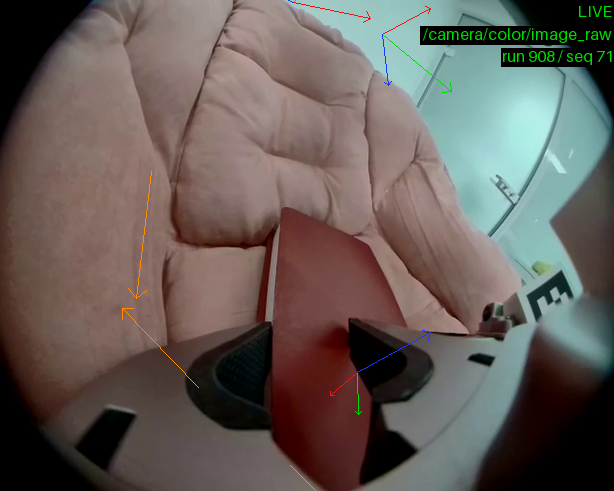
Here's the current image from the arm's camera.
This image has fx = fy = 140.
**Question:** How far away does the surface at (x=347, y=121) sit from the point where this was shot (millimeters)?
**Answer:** 237

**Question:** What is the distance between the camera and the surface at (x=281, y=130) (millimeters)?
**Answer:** 182

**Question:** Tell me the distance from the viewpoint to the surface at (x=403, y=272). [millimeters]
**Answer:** 243

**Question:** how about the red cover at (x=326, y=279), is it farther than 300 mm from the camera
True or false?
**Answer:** false

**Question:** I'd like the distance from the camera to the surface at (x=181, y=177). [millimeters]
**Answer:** 108

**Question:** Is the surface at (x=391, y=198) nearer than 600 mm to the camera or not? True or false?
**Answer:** true

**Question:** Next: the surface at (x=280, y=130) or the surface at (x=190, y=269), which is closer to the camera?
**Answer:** surface at (x=190, y=269)

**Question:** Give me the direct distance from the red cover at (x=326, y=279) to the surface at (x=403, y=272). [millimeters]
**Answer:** 207

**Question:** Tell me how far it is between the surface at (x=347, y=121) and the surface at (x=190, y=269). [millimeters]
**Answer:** 359

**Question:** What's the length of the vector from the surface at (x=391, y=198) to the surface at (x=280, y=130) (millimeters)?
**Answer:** 254

